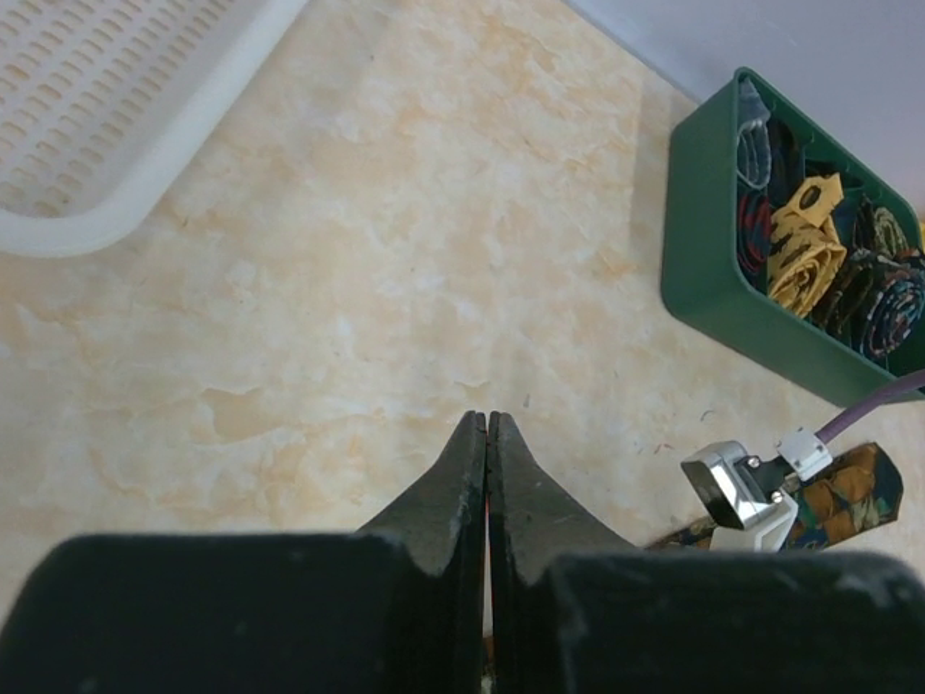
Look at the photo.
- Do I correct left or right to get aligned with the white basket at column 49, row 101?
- Left
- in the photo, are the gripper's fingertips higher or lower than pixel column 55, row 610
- Higher
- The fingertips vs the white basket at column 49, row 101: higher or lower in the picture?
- Lower
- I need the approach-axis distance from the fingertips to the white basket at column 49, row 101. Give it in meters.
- Approximately 0.216 meters
